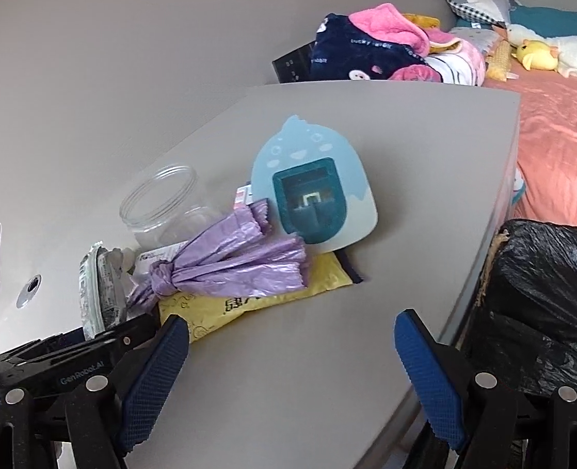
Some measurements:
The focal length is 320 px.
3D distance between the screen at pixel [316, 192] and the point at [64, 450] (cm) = 29
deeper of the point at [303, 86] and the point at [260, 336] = point at [303, 86]
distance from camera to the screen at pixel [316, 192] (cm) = 21
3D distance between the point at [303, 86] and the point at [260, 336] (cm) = 46
